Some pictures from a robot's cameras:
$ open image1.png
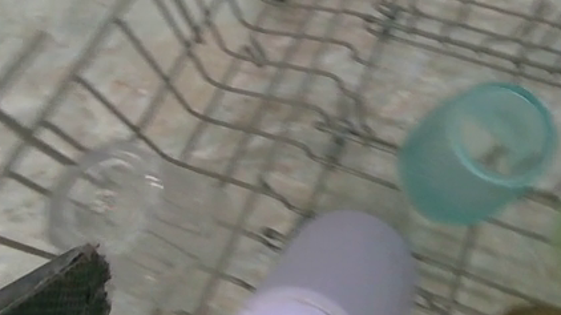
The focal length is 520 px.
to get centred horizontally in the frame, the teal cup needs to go left.
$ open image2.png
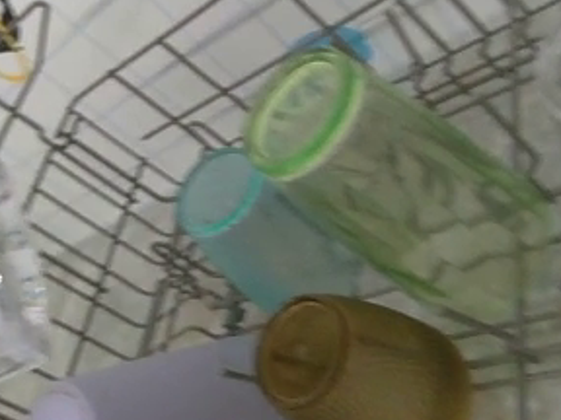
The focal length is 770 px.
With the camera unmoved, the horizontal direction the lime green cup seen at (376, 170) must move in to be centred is left.
